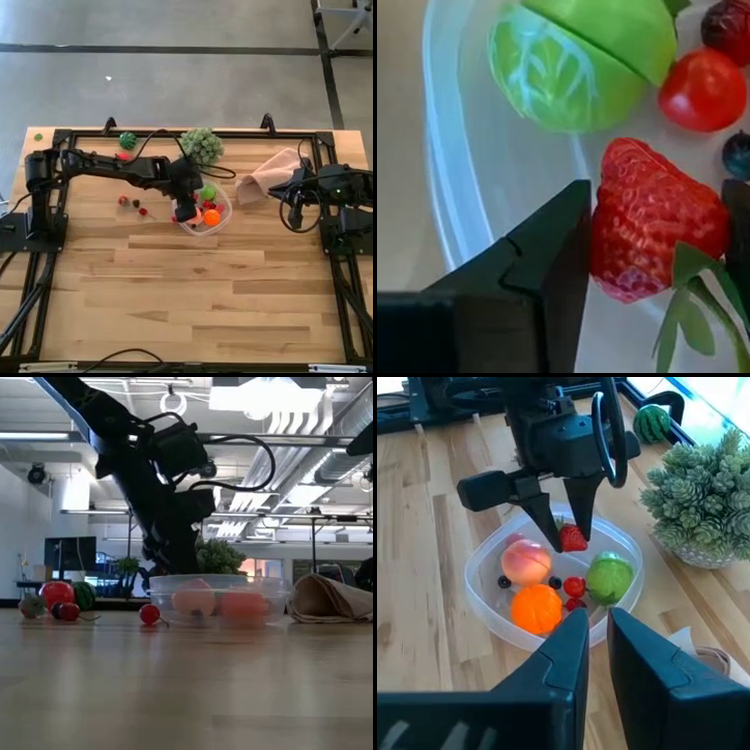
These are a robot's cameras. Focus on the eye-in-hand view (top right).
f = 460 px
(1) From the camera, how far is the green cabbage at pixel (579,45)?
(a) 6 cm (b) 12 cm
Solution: (b)
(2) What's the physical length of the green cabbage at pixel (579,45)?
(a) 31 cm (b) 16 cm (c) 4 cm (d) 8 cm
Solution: (c)
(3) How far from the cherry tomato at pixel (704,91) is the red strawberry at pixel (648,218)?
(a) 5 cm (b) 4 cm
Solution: (a)
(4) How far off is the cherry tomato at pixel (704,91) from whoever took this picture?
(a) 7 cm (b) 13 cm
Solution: (b)
